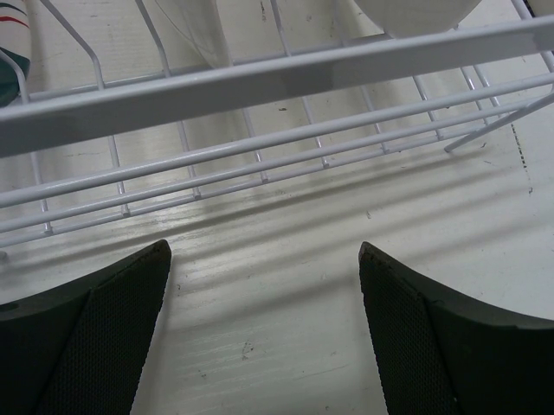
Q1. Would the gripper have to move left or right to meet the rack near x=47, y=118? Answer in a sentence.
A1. To bring the tool in line with the rack near x=47, y=118, nudge it left.

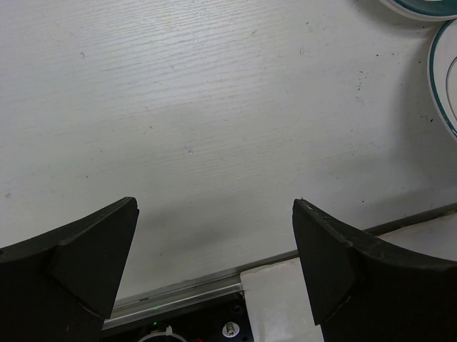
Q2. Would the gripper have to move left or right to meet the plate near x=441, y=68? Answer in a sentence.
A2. To bring the tool in line with the plate near x=441, y=68, nudge it right.

